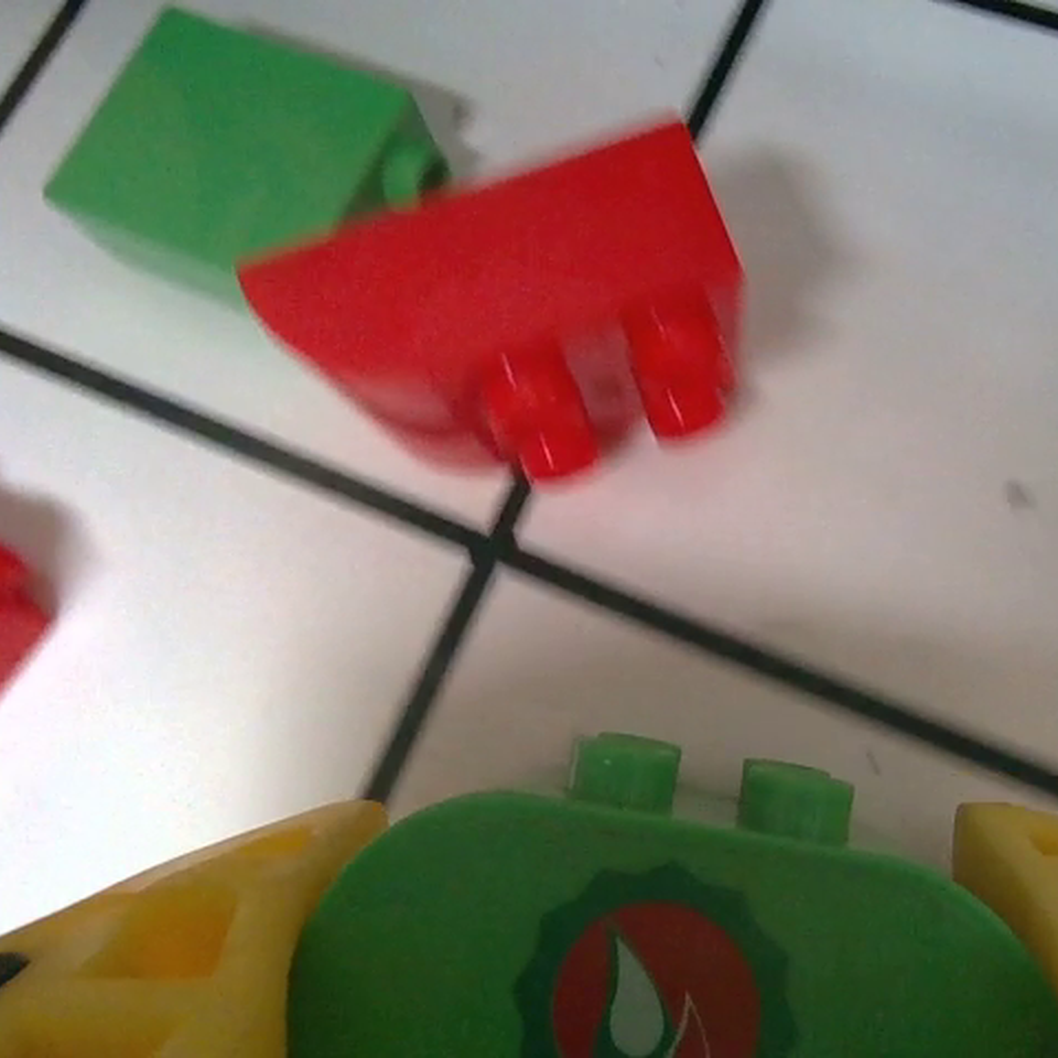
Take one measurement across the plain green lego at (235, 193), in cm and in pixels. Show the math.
Real span ≈ 3.4 cm
Opposite edges: (178, 280), (326, 58)
Span in pixels = √((326 − 178)² + (280 − 58)²) = 267 px
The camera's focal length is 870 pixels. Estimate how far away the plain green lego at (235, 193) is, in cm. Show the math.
Distance = focal length × real span ÷ span in pixels = 870 × 3.4 ÷ 267 = 11.1 cm
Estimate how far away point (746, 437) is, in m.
0.111
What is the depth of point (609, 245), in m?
0.084
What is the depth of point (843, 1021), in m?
0.065
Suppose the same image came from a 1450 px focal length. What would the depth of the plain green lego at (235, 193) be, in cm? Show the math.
Distance = focal length × real span ÷ span in pixels = 1450 × 3.4 ÷ 267 = 18.5 cm
